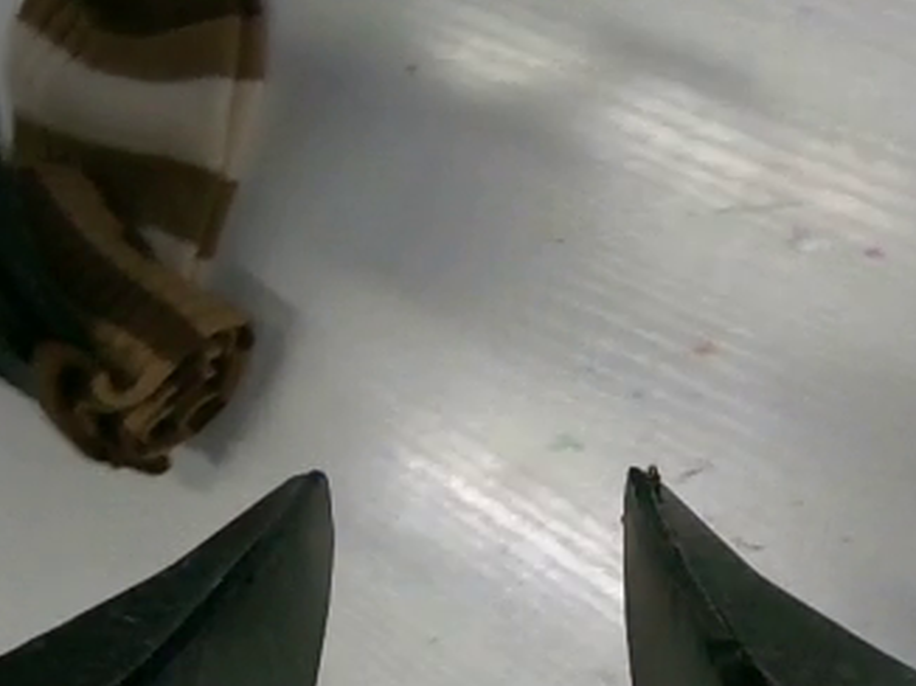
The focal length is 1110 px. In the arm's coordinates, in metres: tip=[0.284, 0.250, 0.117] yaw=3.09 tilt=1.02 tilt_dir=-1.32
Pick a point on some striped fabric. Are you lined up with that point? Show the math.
Striped fabric: pixel (136, 43)
Spot straight below the gripper: (705, 484)
Error right in the image ≈ -0.149 m
Error up in the image ≈ 0.117 m
Image right, in the arm's axes = (cos(yaw), sin(yaw)) = (cos(3.09), sin(3.09)) = (-0.999, 0.052)
Image up, in the arm's axes = (-sin(yaw), cos(yaw)) = (-0.052, -0.999)
Move = error right × image right + error up × image up = -0.149 × (-0.999, 0.052) + 0.117 × (-0.052, -0.999) = (0.143, -0.125) m
New position = tip + move = (0.284, 0.250) + (0.143, -0.125) = (0.427, 0.125) m
Distance to move = √(0.143² + (-0.125)²) = 0.190 m
Lined up (within 0.02 m)? 0.190 ≥ 0.02, so no
